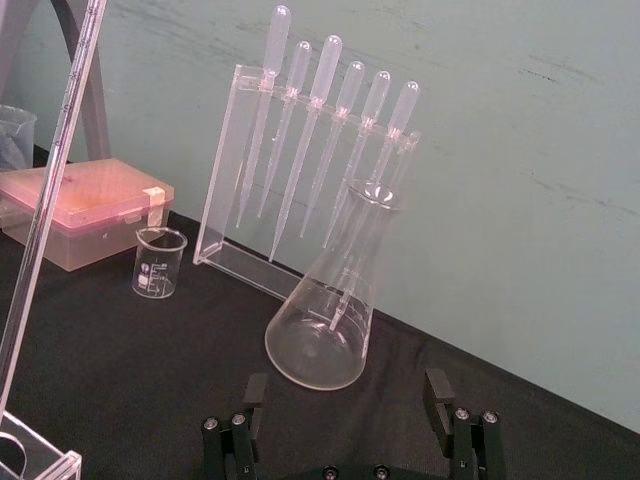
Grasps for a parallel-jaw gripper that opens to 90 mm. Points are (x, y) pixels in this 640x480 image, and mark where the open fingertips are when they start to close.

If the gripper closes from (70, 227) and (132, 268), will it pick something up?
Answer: No

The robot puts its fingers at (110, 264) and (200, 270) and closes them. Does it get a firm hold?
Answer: Yes

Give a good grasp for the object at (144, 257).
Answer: [[118, 262], [193, 271]]

